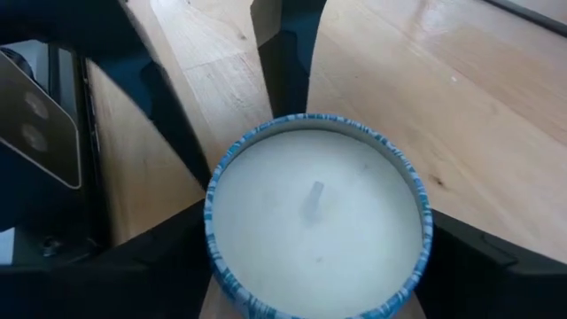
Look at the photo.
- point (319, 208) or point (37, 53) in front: Point (319, 208)
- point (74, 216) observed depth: 4.2 inches
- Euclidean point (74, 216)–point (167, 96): 2.2 inches
